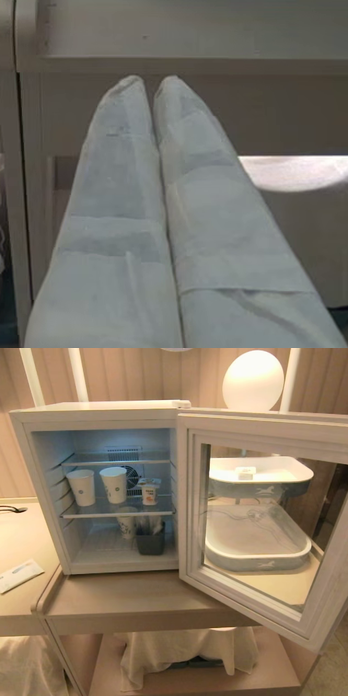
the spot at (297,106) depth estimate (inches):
22.0
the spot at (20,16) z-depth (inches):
19.0
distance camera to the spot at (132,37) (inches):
20.7
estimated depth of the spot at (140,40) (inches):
20.6
